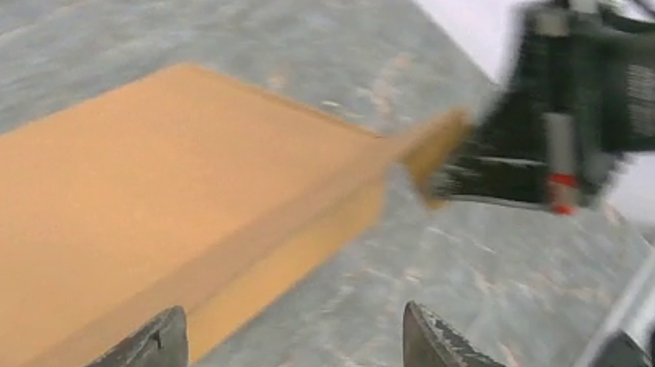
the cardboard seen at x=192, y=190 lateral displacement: 5.4 cm to the left
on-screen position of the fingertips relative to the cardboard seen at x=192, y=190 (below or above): below
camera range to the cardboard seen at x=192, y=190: 33.5 cm
